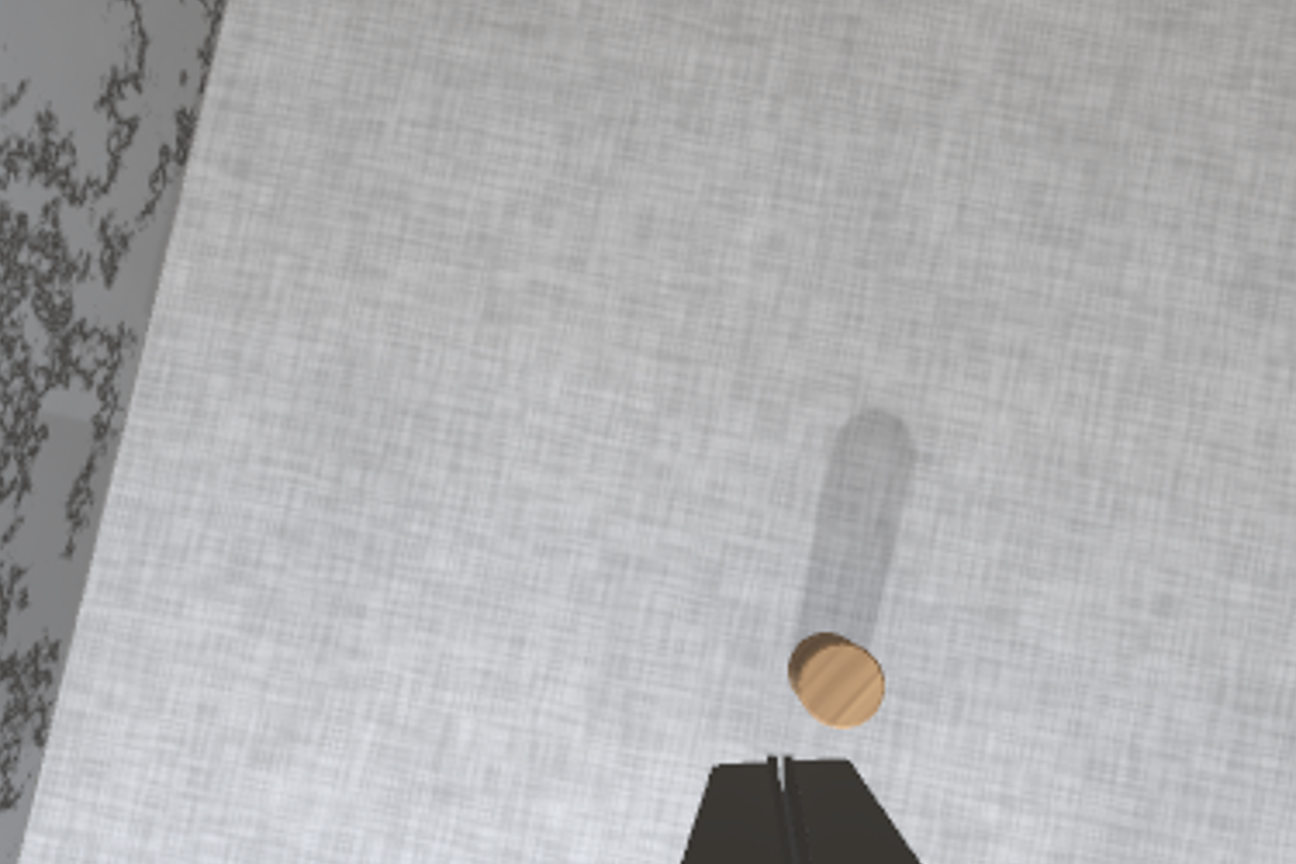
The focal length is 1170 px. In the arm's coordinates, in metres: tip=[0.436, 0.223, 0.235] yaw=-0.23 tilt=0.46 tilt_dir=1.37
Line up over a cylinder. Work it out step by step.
Cylinder: pixel (834, 679)
Spot straight below the gripper: (726, 641)
Error right in the image ≈ 0.029 m
Error up in the image ≈ -0.009 m
Image right, in the arm's axes = (cos(yaw), sin(yaw)) = (cos(-0.23), sin(-0.23)) = (0.974, -0.228)
Image up, in the arm's axes = (-sin(yaw), cos(yaw)) = (0.228, 0.974)
Move = error right × image right + error up × image up = 0.029 × (0.974, -0.228) + (-0.009) × (0.228, 0.974) = (0.026, -0.015) m
New position = tip + move = (0.436, 0.223) + (0.026, -0.015) = (0.462, 0.208) m
Length of the move = √(0.026² + (-0.015)²) = 0.030 m
Lined up to begin with (within 0.02 m)? 0.030 ≥ 0.02, so no
